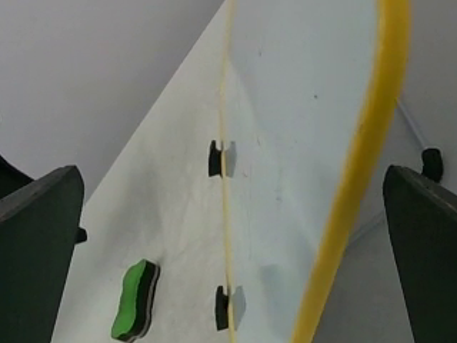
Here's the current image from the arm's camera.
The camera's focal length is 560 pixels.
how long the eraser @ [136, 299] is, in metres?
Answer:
Estimated 0.07 m.
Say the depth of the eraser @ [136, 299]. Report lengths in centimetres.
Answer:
Depth: 50 cm.
